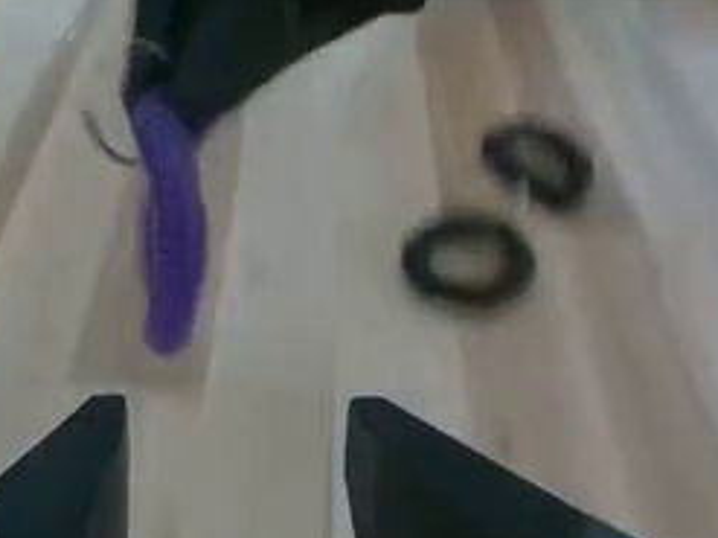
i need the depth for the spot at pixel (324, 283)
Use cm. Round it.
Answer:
around 36 centimetres
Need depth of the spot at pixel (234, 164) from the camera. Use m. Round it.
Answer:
around 0.42 metres
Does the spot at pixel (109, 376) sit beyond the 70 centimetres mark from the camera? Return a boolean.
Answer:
false
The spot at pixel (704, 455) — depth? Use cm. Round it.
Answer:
around 32 centimetres
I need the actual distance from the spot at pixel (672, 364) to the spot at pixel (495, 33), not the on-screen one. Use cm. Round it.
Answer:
around 25 centimetres
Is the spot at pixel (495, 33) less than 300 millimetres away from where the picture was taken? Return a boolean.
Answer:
false
